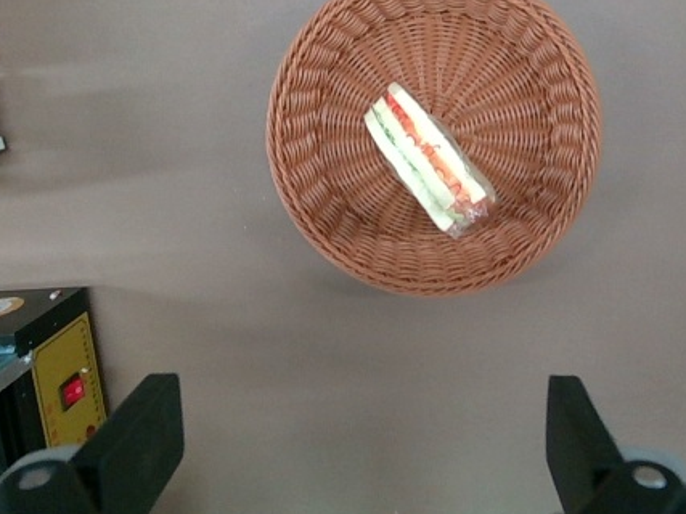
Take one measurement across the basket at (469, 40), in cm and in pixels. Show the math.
Actual span: about 29.0 cm
Edge pixels: (267, 129), (600, 129)
Apparent span = 600 - 267 = 333 px
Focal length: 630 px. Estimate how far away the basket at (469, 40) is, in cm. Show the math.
Distance = focal length * actual span / apparent span = 630 * 29.0 / 333 = 54.9 cm
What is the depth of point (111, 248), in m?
0.63
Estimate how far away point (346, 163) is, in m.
0.59
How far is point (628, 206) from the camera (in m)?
0.61
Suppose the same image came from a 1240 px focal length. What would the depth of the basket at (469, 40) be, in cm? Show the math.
Distance = focal length * actual span / apparent span = 1240 * 29.0 / 333 = 108.0 cm
